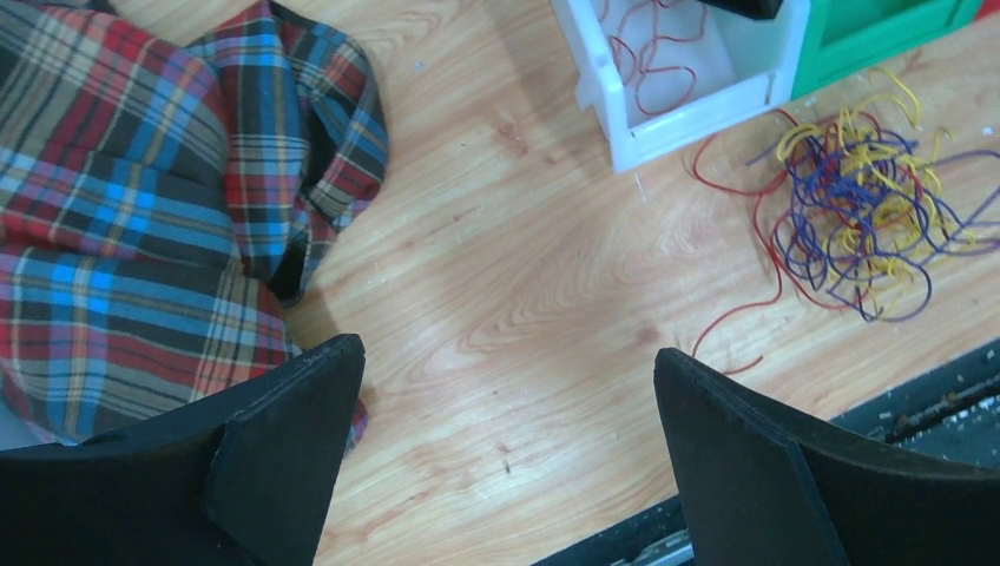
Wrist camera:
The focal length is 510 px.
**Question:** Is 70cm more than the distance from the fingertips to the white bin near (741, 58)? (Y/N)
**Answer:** Y.

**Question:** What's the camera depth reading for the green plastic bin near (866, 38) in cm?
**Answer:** 30.6cm.

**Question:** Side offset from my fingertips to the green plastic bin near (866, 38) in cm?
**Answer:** 21.3cm to the right.

